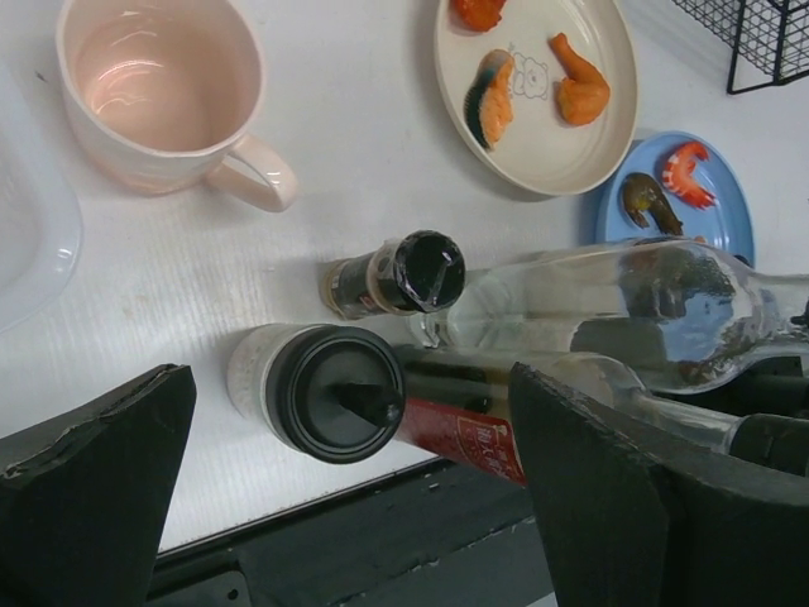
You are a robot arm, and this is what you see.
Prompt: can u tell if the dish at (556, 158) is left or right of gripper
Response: Should be right.

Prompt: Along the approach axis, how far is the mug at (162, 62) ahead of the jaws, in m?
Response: It's 0.220m.

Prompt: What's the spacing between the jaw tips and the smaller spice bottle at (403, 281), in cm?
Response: It's 12.0cm.

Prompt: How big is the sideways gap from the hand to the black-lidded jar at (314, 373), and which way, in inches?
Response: Probably 0.6in left.

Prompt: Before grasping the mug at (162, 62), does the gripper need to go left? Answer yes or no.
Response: Yes.

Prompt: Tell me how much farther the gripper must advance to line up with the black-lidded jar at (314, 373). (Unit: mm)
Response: I'd say 48mm.

